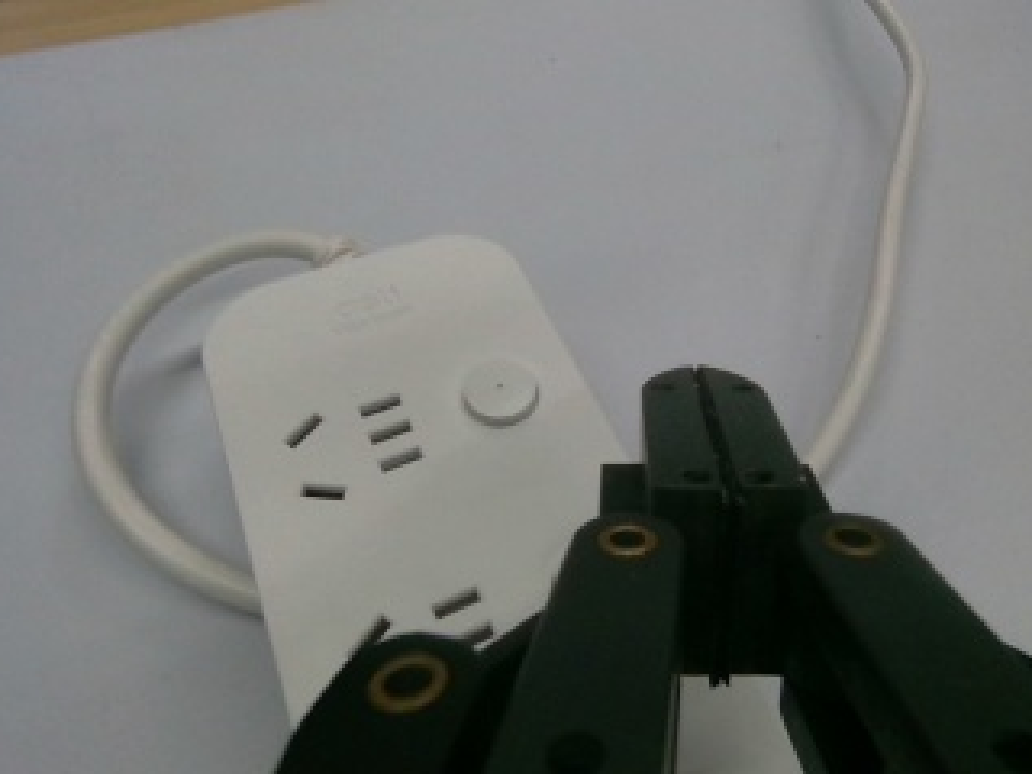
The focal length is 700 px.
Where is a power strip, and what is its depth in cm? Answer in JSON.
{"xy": [420, 443], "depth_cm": 13.1}
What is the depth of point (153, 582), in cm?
15.0
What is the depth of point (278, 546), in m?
0.118
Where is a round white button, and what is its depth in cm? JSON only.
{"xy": [501, 382], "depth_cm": 13.8}
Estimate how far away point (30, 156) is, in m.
0.230
